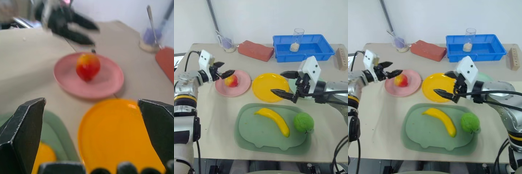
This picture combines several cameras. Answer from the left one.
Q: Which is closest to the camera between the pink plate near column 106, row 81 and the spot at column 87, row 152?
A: The spot at column 87, row 152
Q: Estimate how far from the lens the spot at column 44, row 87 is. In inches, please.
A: 14.1 in
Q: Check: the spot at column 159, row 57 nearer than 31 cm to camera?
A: No
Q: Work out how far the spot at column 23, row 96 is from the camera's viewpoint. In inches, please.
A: 12.8 in
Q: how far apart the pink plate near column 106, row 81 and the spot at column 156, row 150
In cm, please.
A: 32.9 cm
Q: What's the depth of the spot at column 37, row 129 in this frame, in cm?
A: 8.1 cm
